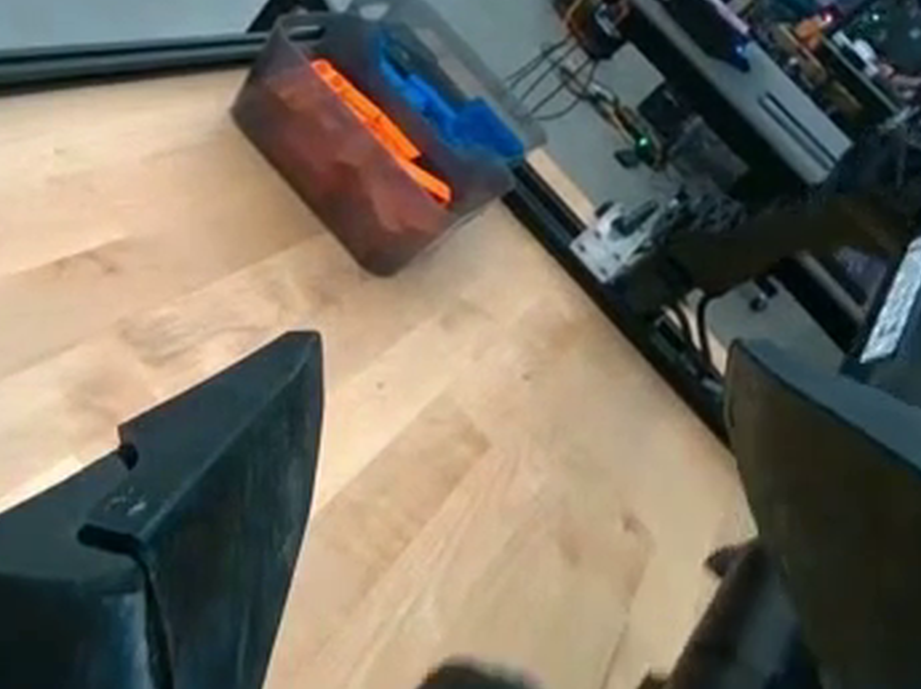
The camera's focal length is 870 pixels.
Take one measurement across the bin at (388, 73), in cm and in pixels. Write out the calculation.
Actual span ~ 20.8 cm
Edge pixels: (289, 16), (469, 217)
Span in the image = sqrt((469 - 289)**2 + (217 - 16)**2) = 270 px
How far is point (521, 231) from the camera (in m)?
0.840
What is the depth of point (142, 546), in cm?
6.1
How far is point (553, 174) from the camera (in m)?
0.957
